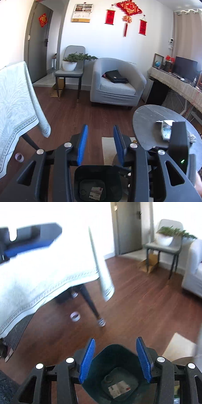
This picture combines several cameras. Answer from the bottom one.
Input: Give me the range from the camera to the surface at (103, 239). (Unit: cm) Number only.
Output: 181
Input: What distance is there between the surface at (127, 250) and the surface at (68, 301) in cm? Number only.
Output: 186
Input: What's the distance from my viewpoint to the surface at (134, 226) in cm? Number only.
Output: 193
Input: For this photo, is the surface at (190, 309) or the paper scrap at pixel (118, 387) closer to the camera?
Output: paper scrap at pixel (118, 387)
